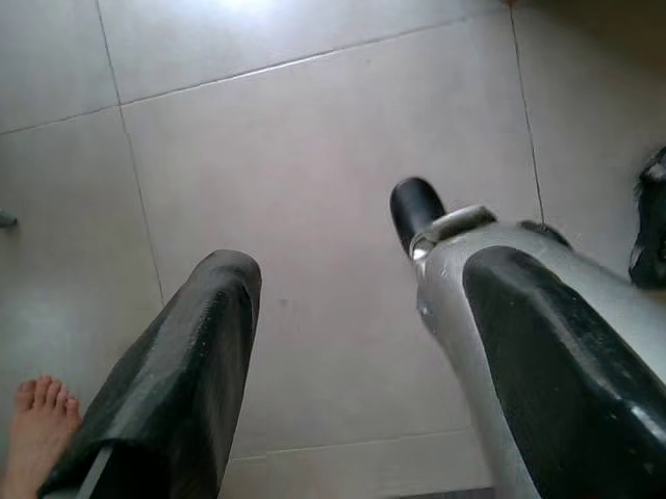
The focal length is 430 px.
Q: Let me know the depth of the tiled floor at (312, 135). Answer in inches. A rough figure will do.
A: Depth: 24 inches.
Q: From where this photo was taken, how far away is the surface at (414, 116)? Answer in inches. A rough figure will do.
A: It's 23 inches away.
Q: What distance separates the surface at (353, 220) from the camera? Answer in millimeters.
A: Maybe 615 millimeters.
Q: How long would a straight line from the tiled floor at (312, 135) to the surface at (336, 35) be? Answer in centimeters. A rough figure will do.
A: Somewhere around 14 centimeters.
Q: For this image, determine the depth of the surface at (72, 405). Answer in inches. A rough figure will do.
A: Depth: 24 inches.
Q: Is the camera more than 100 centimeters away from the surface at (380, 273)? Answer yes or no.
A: No.
